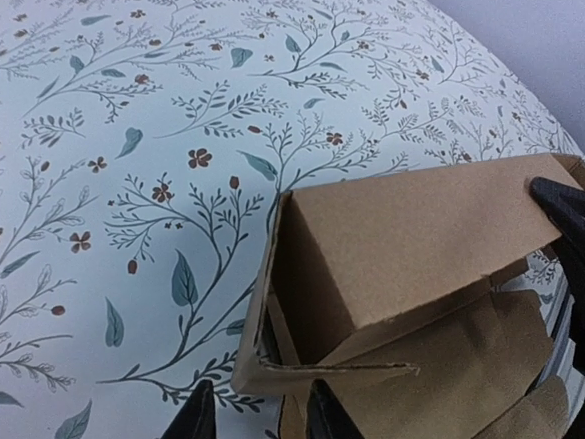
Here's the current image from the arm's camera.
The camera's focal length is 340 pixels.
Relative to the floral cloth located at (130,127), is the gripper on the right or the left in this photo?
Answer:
right
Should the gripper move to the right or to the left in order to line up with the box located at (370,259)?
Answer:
right
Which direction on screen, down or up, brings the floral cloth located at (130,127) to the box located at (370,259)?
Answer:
down
